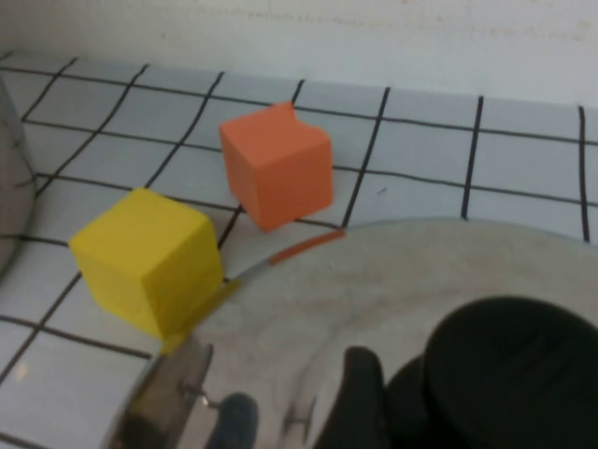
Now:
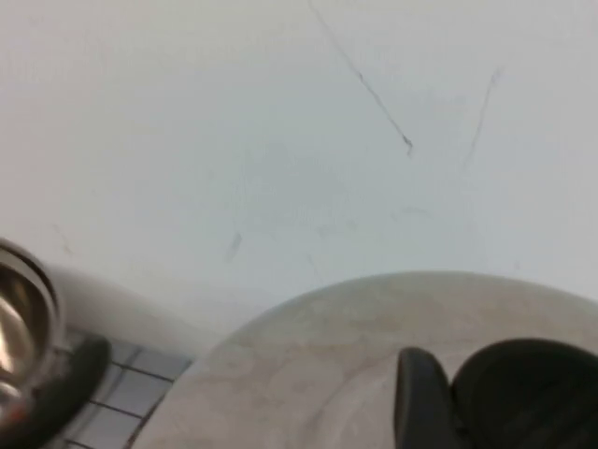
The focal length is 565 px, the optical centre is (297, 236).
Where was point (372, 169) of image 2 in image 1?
out of view
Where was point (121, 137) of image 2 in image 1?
out of view
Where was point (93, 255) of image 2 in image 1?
out of view
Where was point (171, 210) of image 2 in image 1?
out of view
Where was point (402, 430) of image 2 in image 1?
on the gripper
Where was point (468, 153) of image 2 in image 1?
out of view
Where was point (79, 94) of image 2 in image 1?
out of view
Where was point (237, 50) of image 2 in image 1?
out of view
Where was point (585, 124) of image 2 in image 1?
out of view
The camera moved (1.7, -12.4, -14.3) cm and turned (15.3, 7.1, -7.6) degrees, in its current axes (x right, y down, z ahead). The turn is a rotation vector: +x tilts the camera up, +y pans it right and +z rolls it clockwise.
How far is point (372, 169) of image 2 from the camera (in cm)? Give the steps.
Match in image 1: out of view, so can't triangulate
Depth ≈ 38.0 cm
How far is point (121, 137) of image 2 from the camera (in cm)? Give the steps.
Match in image 1: out of view, so can't triangulate
Depth ≈ 42.3 cm
